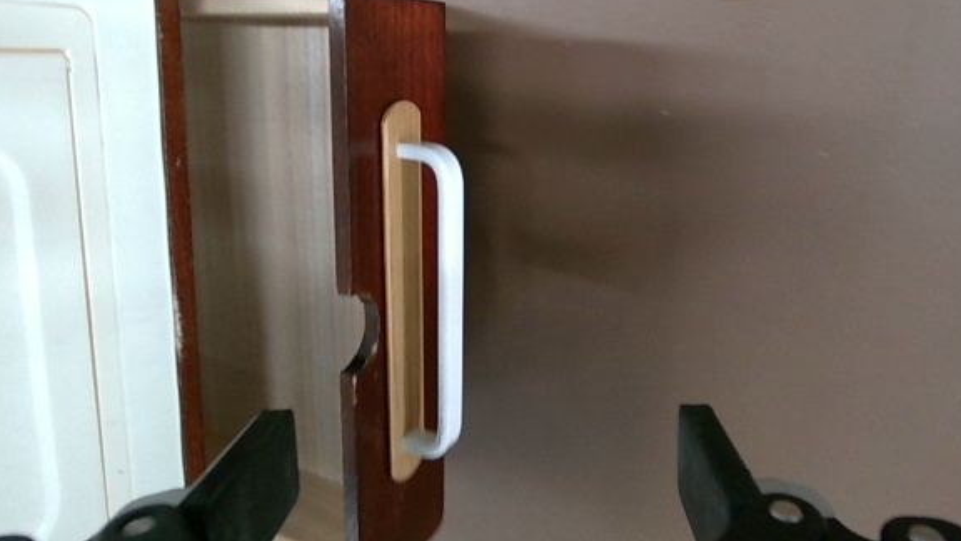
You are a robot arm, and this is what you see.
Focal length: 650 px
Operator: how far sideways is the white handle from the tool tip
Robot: 4.7 centimetres to the left.
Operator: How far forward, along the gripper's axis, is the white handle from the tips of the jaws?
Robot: 18.0 centimetres along the approach axis.
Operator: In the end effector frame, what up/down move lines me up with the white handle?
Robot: It's 12.8 centimetres down.
